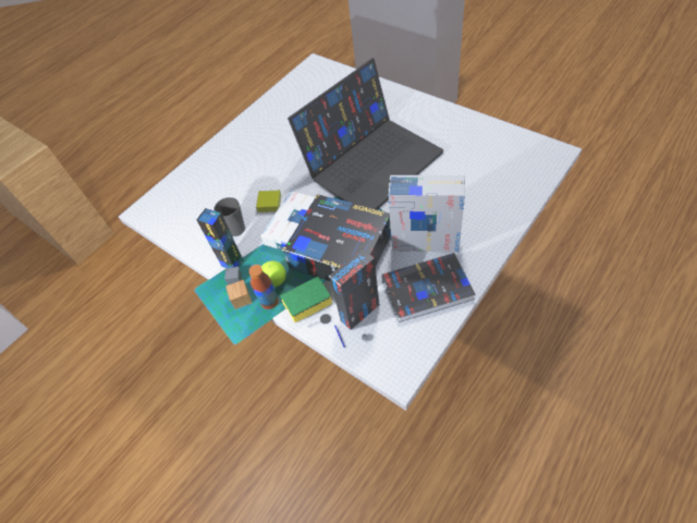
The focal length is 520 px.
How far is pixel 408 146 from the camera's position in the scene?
1516mm

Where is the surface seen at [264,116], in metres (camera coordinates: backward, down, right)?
(-1.689, -0.472, -0.274)

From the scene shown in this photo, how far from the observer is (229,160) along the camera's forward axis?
5.195ft

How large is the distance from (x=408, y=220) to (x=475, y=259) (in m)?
0.204

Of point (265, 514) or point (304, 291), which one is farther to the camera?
point (265, 514)

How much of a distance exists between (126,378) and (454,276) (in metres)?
1.283

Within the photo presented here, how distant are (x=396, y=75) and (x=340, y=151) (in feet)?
3.408

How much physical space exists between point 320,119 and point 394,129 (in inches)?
10.27

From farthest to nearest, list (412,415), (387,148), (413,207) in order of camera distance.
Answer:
(412,415) → (387,148) → (413,207)

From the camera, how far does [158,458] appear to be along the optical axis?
66.41 inches

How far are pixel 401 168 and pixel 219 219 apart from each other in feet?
1.796

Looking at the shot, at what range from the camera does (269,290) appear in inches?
47.40

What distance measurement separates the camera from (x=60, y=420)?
180.1cm

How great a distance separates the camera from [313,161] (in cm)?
145.7

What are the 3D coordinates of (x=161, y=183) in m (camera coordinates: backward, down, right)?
(-1.557, -0.233, -0.559)

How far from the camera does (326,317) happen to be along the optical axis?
48.26 inches

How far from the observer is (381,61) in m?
2.366

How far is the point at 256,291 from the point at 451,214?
47.9cm

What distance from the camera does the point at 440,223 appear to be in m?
1.212

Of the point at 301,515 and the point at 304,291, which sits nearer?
the point at 304,291

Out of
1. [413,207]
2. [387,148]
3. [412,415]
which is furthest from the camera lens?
[412,415]

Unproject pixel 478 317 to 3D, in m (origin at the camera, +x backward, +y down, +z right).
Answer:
(-1.854, 0.200, 0.464)

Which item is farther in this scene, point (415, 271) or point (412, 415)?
point (412, 415)
